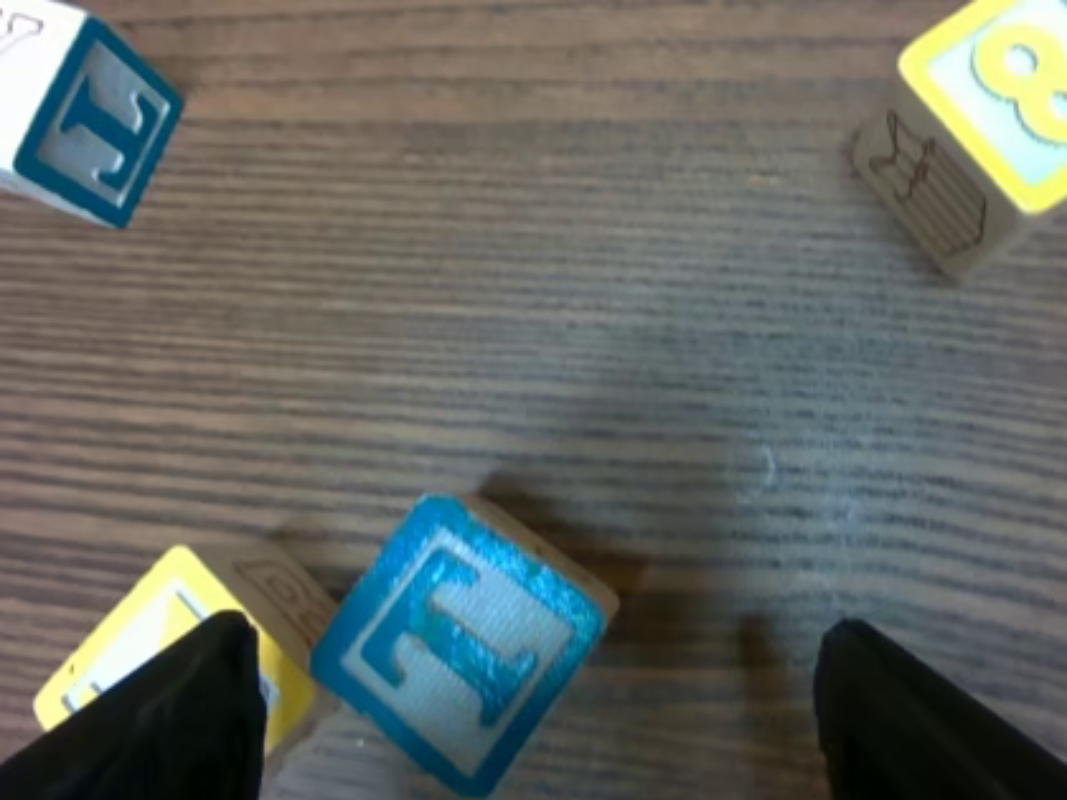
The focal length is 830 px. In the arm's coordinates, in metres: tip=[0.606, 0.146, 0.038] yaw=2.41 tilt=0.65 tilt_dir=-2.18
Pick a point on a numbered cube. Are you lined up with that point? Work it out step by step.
Numbered cube: pixel (1042, 90)
Going straight down, the gripper lands at: (561, 653)
Error right in the image: about 0.063 m
Error up in the image: about 0.072 m
Image right, in the arm's axes = (cos(yaw), sin(yaw)) = (cos(2.41), sin(2.41)) = (-0.744, 0.668)
Image up, in the arm's axes = (-sin(yaw), cos(yaw)) = (-0.668, -0.744)
Move = error right * image right + error up * image up = 0.063 * (-0.744, 0.668) + 0.072 * (-0.668, -0.744) = (-0.095, -0.011) m
New position = tip + move = (0.606, 0.146) + (-0.095, -0.011) = (0.511, 0.135) m
Length of the move = sqrt((-0.095)^2 + (-0.011)^2) = 0.096 m
Lined up (within 0.02 m)? 0.096 >= 0.02, so no
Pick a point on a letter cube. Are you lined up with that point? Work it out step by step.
Letter cube: pixel (473, 618)
Going straight down, the gripper lands at: (561, 653)
Error right in the image: about -0.010 m
Error up in the image: about 0.004 m
Image right, in the arm's axes = (cos(yaw), sin(yaw)) = (cos(2.41), sin(2.41)) = (-0.744, 0.668)
Image up, in the arm's axes = (-sin(yaw), cos(yaw)) = (-0.668, -0.744)
Move = error right * image right + error up * image up = -0.010 * (-0.744, 0.668) + 0.004 * (-0.668, -0.744) = (0.005, -0.010) m
New position = tip + move = (0.606, 0.146) + (0.005, -0.010) = (0.611, 0.136) m
Length of the move = sqrt(0.005^2 + (-0.010)^2) = 0.011 m
Lined up (within 0.02 m)? 0.011 < 0.02, so yes
